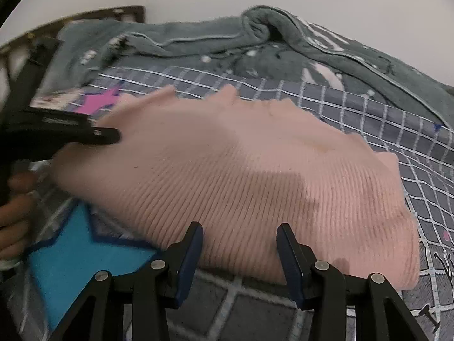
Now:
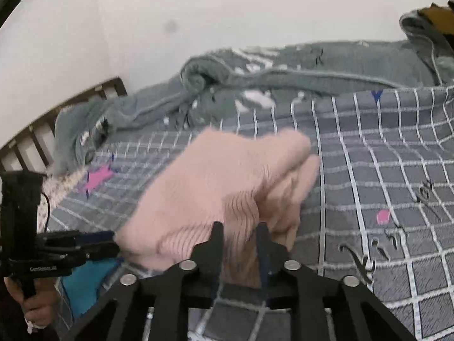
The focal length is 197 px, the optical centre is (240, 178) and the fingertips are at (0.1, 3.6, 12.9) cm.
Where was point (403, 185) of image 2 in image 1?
[449, 213]
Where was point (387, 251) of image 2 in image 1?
out of view
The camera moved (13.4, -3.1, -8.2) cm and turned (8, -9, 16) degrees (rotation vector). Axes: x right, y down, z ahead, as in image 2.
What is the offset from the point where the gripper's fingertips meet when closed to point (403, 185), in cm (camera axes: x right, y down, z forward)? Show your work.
In image 1: (449, 213)
Lens distortion: too large to triangulate
Estimated depth: about 19.0 cm
Right of the camera: about 21.2 cm
Down from the camera: about 0.9 cm
Offset = (right, down, depth) - fingertips = (21.2, 0.9, 19.0) - (0.1, 3.6, 12.9) = (21.1, -2.7, 6.1) cm
Between the fingers? no
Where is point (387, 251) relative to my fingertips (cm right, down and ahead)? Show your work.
In image 1: out of view, so can't triangulate
Estimated depth: about 12.9 cm
Right of the camera: about 13.1 cm
Down from the camera: about 6.5 cm
Offset = (right, down, depth) - fingertips = (13.1, 6.5, 12.9) - (0.1, 3.6, 12.9) = (13.0, 2.9, 0.0) cm
Between the fingers? no
